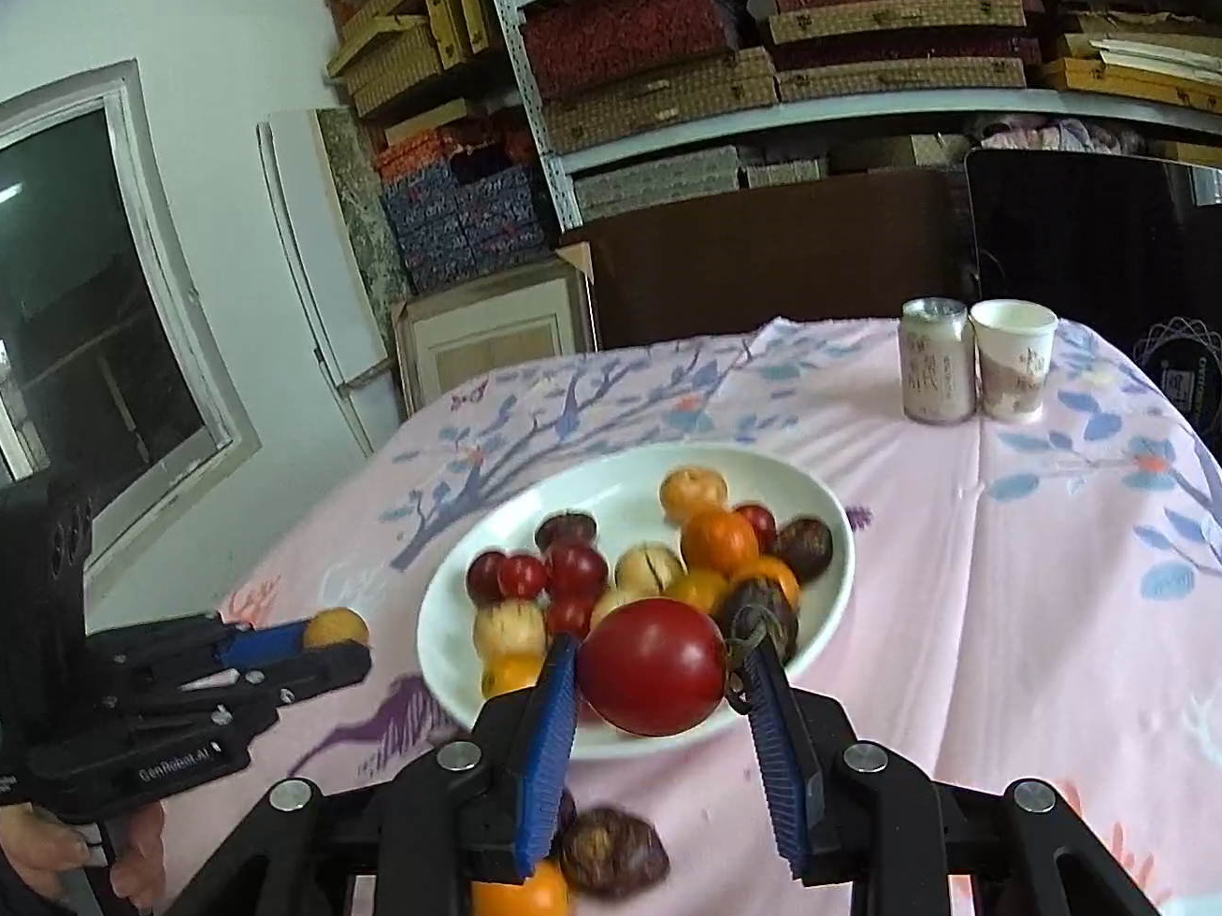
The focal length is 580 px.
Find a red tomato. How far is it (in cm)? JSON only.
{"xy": [653, 661], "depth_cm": 10.8}
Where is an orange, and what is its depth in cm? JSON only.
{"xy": [539, 906], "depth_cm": 17.7}
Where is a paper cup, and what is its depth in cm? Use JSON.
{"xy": [1016, 332], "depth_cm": 35.1}
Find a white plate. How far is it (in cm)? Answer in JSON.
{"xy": [616, 488], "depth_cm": 42.4}
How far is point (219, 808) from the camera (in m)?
0.248
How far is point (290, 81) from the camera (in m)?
1.047
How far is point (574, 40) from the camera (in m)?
0.907
